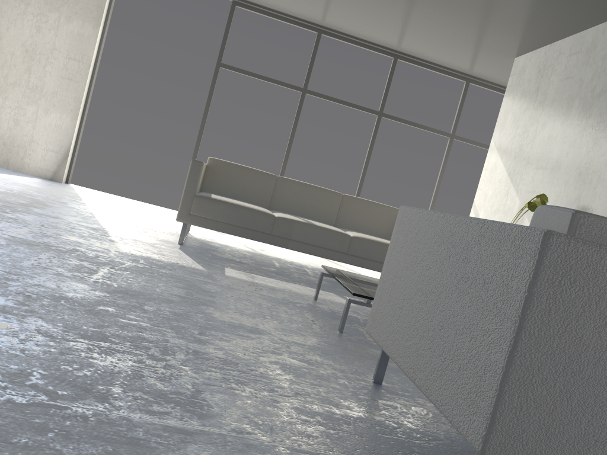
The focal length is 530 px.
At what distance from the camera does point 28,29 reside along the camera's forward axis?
5.49m

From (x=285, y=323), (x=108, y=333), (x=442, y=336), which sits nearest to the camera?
(x=442, y=336)

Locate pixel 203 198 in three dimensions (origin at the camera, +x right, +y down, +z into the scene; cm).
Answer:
(-68, -20, 359)

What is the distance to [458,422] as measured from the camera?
1067 mm

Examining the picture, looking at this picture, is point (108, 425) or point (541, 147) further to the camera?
point (541, 147)

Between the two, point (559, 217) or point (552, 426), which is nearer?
point (552, 426)

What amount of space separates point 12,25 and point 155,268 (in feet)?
14.2

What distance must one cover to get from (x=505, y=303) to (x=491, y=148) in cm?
480

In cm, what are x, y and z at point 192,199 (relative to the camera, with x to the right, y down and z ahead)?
(-76, -19, 359)

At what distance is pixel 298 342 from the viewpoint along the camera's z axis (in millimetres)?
1984

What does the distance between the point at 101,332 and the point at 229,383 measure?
426 millimetres

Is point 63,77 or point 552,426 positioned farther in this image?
point 63,77

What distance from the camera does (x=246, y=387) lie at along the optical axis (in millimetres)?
1413

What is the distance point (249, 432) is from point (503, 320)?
60 cm

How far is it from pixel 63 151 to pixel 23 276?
4.22 meters

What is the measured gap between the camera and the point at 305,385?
1547mm

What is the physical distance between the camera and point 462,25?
196 inches

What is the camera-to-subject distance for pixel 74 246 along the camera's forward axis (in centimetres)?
261

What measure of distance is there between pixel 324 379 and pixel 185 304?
2.34 feet

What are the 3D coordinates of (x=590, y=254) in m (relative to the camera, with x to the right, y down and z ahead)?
(0.53, 0.05, 0.96)

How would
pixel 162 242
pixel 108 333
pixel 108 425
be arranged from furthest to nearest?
pixel 162 242 → pixel 108 333 → pixel 108 425

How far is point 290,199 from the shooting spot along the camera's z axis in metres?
4.29

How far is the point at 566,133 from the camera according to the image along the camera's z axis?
428 centimetres
